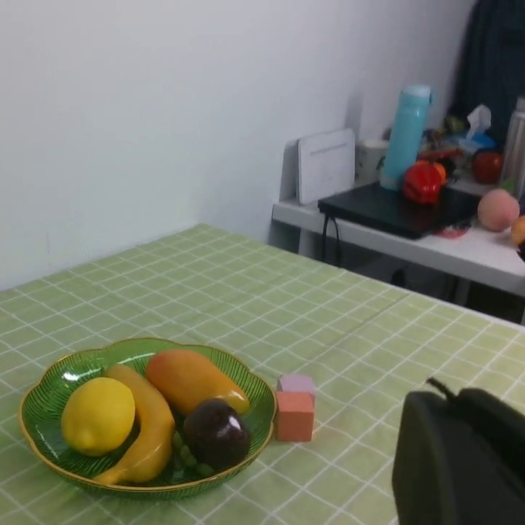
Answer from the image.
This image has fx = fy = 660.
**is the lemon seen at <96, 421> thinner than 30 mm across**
no

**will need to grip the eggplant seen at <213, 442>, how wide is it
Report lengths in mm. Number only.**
66

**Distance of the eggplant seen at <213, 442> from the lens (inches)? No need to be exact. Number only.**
23

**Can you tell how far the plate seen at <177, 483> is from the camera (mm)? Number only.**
584

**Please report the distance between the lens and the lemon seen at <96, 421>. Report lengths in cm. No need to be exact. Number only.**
59

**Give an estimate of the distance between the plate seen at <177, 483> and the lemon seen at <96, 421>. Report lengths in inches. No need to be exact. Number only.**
4

